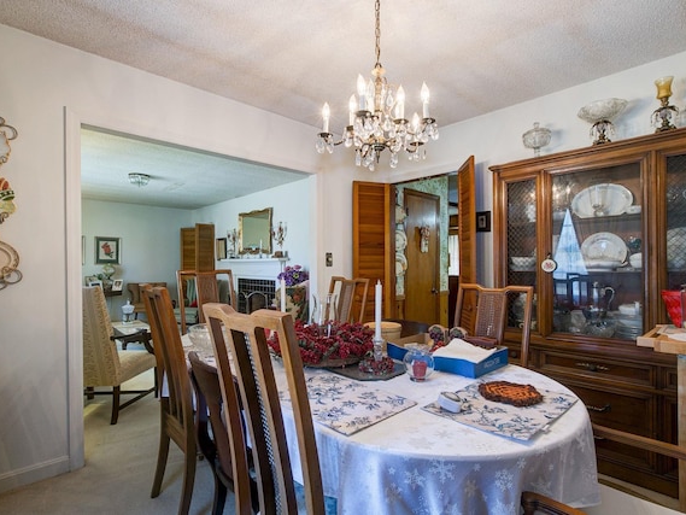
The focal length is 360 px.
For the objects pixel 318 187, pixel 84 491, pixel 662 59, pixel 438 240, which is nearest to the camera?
pixel 84 491

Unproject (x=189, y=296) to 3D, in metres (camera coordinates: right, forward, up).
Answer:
(-3.05, 7.09, -0.77)

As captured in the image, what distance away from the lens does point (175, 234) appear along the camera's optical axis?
7463mm

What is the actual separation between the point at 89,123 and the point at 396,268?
113 inches

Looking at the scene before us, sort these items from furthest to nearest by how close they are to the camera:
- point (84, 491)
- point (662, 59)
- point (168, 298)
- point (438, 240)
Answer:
1. point (438, 240)
2. point (662, 59)
3. point (84, 491)
4. point (168, 298)

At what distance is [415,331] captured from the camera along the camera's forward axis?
92.1 inches

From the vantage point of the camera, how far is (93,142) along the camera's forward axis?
11.3ft

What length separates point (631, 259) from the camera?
2251 mm

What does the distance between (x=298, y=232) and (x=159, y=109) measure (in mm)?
2685

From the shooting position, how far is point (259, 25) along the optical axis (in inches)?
75.0

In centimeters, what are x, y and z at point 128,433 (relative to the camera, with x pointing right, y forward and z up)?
(-155, 256, -127)

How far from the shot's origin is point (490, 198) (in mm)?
3086

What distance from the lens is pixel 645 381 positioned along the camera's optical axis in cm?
203

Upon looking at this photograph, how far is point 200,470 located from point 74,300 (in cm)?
127

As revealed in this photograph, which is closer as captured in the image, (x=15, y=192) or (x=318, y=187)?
(x=15, y=192)

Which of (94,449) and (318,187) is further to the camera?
(318,187)

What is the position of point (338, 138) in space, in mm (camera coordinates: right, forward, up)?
(-48, 3590, 1201)

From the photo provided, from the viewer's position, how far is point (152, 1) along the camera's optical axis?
172cm

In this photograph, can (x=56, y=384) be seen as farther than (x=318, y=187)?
No

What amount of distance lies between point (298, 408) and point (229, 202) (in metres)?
6.17

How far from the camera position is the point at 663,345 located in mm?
1369

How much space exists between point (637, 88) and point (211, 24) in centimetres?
270

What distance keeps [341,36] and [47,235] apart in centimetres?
202
